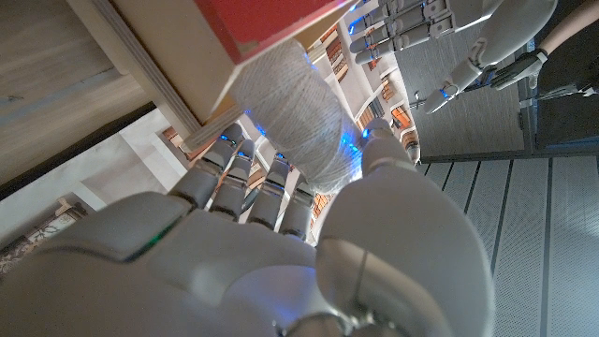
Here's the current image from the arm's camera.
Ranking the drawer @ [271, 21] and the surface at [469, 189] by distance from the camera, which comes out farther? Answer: the surface at [469, 189]
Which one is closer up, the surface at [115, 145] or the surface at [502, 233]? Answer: the surface at [115, 145]
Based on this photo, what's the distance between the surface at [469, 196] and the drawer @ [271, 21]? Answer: approx. 2.12m
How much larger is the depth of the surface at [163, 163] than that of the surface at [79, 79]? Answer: approx. 0.23m
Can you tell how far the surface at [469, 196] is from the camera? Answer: approx. 1.66m
